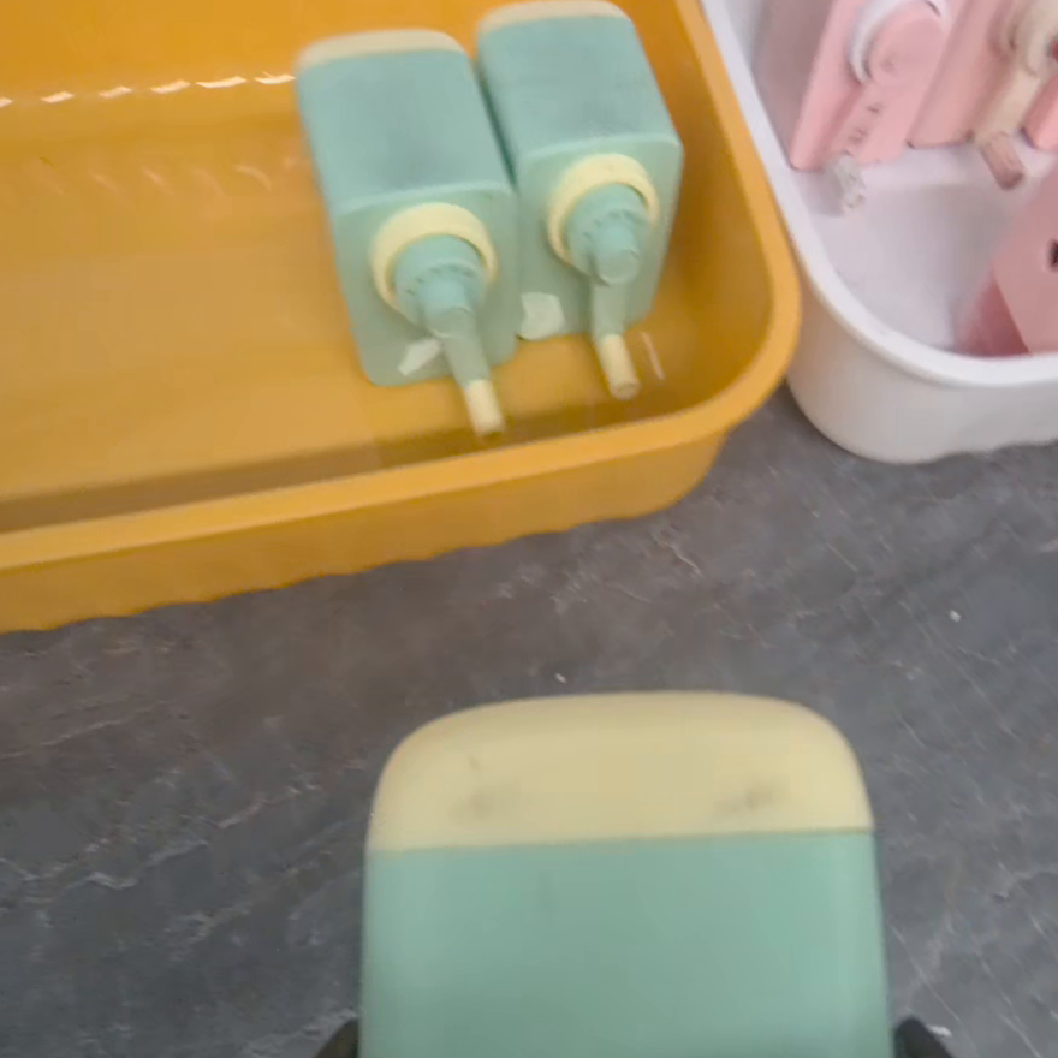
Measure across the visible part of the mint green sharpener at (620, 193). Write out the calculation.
Real size ≈ 5.0 cm
Edge pixels: (521, 208), (679, 185)
Apparent size = √((679 - 521)² + (208 - 185)²) = 160 px
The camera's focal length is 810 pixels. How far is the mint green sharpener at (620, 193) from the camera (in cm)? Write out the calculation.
Depth = focal length · real size / apparent size = 810 · 5.0 / 160 = 25.3 cm
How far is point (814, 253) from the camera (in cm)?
23.7
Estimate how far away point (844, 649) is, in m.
0.270
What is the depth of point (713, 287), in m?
0.272
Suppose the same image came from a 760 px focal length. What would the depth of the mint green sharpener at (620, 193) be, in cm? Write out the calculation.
Depth = focal length · real size / apparent size = 760 · 5.0 / 160 = 23.8 cm
